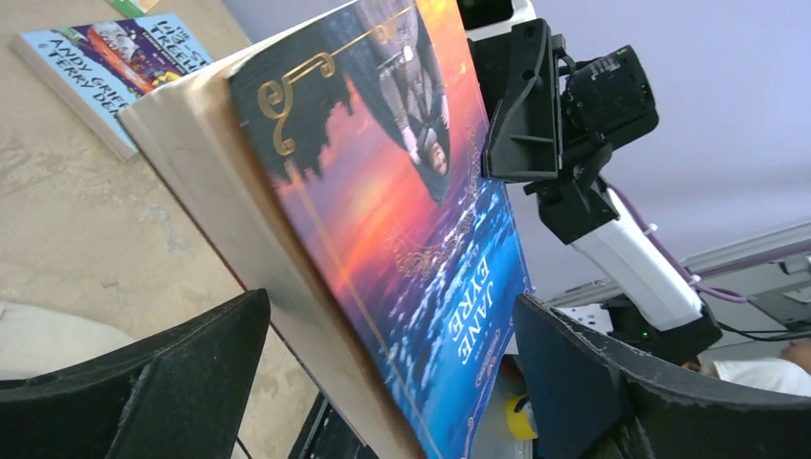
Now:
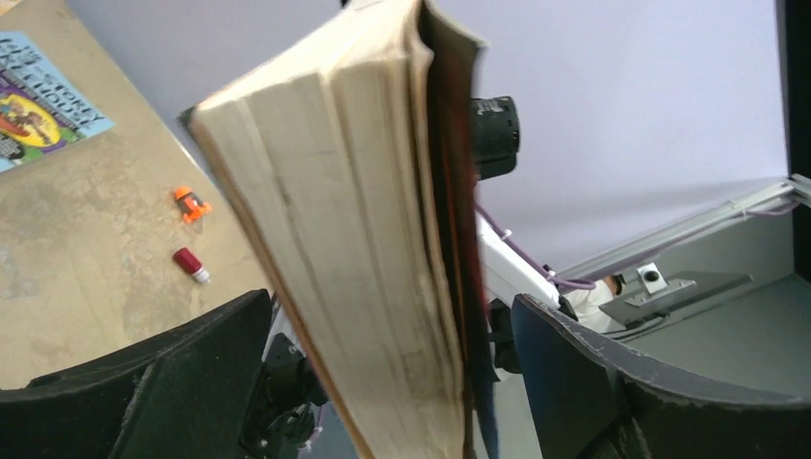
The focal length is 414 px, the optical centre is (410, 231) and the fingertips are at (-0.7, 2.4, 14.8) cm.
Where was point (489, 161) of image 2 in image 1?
[622, 125]
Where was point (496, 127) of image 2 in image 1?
[617, 88]
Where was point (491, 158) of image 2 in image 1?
[623, 121]
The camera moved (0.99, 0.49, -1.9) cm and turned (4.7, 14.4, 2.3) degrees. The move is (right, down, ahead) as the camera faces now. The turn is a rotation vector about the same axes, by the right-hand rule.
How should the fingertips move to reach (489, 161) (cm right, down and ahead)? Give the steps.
Same point in image 1: (622, 125)
Lens distortion: small
With the camera's turn undone = (622, 125) rotated by (-4.7, -14.4, -2.3) degrees = (498, 163)
Disparity in x = 498 - 489 = 9 px, too small to triangulate
Depth ≈ 38.9 cm
Right of the camera = (x - centre x) * depth / focal length = (489 - 410) * 38.9 / 414 = 7.4 cm
Down from the camera = (y - centre y) * depth / focal length = (161 - 231) * 38.9 / 414 = -6.6 cm
From the fingertips = (right, down, depth) - fingertips = (7.4, -6.6, 38.9) - (-0.7, 2.4, 14.8) = (8.1, -9.0, 24.1) cm
If I closed now, would that point be between the fingertips? no
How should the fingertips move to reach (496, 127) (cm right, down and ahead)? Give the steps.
Same point in image 1: (617, 88)
Lens distortion: too large to triangulate
Depth ≈ 36.6 cm
Right of the camera = (x - centre x) * depth / focal length = (496 - 410) * 36.6 / 414 = 7.6 cm
Down from the camera = (y - centre y) * depth / focal length = (127 - 231) * 36.6 / 414 = -9.2 cm
From the fingertips = (right, down, depth) - fingertips = (7.6, -9.2, 36.6) - (-0.7, 2.4, 14.8) = (8.3, -11.6, 21.8) cm
If I closed now, would that point be between the fingertips? no
